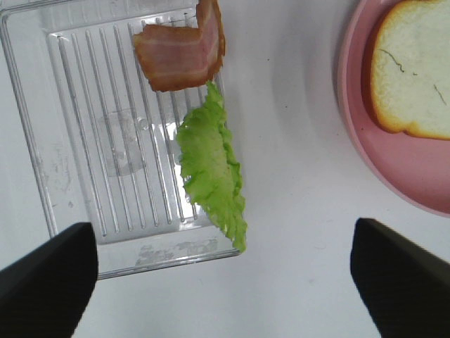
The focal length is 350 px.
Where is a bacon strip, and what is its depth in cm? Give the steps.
Position in the image: (178, 58)
Opposite edges: (176, 27), (202, 83)
Size in pixels = √((202 - 176)² + (83 - 27)²) = 62 px
Real size ≈ 4.7 cm
Distance = focal length × real size / size in pixels = 350 × 4.7 / 62 = 26.5 cm
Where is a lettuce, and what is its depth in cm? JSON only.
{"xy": [209, 165], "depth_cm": 27.3}
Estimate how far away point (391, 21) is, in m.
0.25
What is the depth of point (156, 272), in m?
0.30
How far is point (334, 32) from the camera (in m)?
0.27
